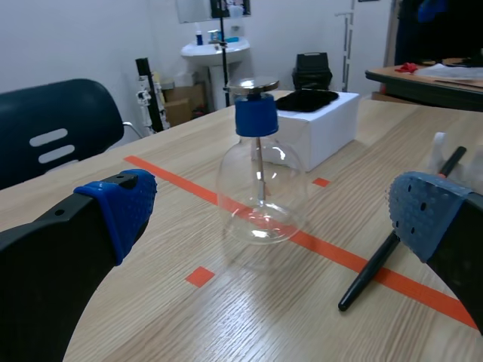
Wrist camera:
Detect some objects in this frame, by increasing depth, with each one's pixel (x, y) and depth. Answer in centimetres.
black pen: [378, 259], 25.8 cm
clear glass bottle: [261, 181], 26.7 cm
white box: [315, 136], 41.4 cm
dark blue chair: [44, 128], 88.2 cm
red cloth: [407, 67], 92.8 cm
white sink: [207, 54], 217.1 cm
black case: [312, 70], 238.0 cm
cardboard box: [178, 112], 245.6 cm
blue bottle: [198, 33], 246.5 cm
white box: [184, 79], 255.9 cm
cardboard box: [195, 93], 257.9 cm

